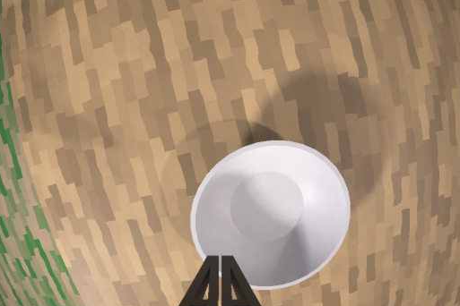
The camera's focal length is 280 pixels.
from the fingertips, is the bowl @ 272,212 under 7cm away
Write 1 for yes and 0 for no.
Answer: 0
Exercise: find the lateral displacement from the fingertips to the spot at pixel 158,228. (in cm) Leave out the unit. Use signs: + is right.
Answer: -4.6
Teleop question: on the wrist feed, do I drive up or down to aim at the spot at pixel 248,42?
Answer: up
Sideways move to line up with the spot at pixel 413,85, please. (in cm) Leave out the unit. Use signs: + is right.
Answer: +15.1
